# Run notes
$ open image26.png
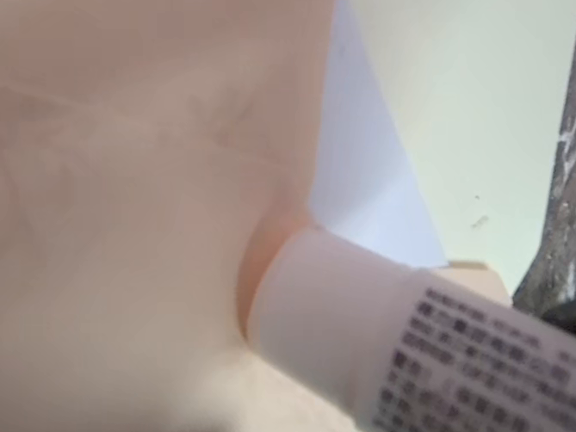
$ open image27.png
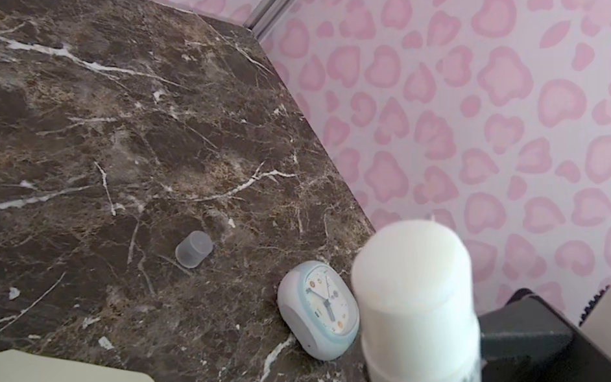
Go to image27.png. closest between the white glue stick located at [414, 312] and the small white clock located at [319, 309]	the white glue stick
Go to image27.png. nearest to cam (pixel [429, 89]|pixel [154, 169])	pixel [154, 169]
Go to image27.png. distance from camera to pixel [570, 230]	63.1 centimetres
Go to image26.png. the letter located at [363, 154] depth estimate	11.4 centimetres
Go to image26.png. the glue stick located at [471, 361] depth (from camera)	7.7 centimetres
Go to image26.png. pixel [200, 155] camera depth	8.4 centimetres
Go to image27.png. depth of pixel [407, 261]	8.3 centimetres
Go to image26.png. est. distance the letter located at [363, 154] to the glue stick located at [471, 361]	4.7 centimetres
